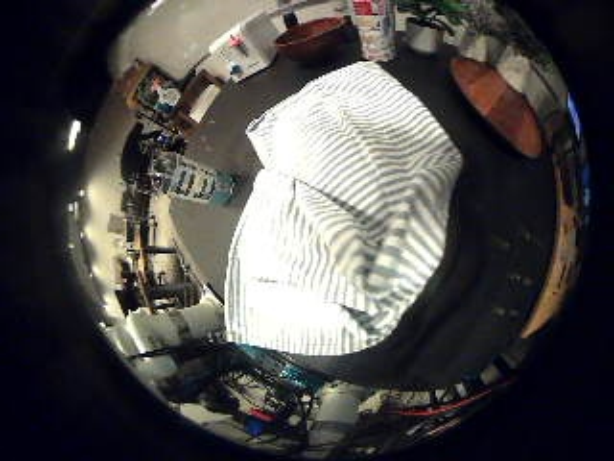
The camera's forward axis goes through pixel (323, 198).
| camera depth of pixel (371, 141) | 17.9 cm |
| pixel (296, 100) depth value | 25.4 cm |
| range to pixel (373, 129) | 19.8 cm |
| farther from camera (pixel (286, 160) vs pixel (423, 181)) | Pixel (286, 160) |
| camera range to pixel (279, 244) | 19.1 cm |
